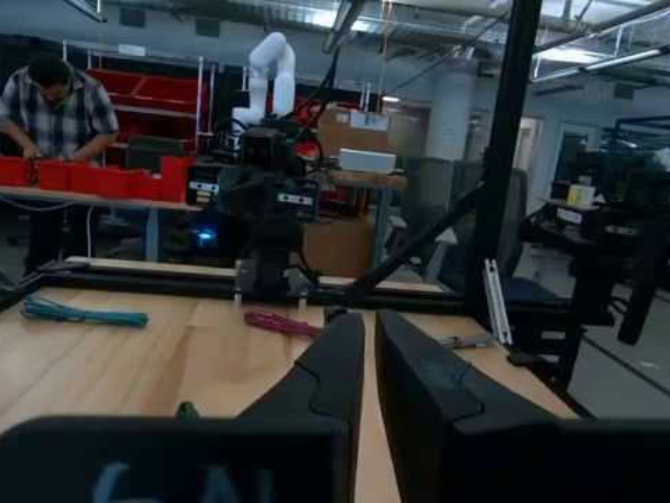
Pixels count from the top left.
### Estimate the camera's range to point (469,352).
About 0.65 m from the camera.

### Now find how far point (644,101) is from point (35,34).
6.23 m

### What's the distance from my viewpoint to point (348,139)?
The camera is 2.40 m from point (348,139).

### distance from point (469,352) to point (348,139)?
Around 1.90 m, point to point.

### Tell me the distance between point (187,299) and point (190,183).
Best guess: 0.20 m.

### So how far away from us is point (272,91) in this picture?
That's 2.19 m.

### From the viewpoint of this shot, is point (644,101) under 8 m away? Yes or no?
Yes.

### Guess how far point (35,34) is from the lens.
Roughly 4.26 m from the viewpoint.

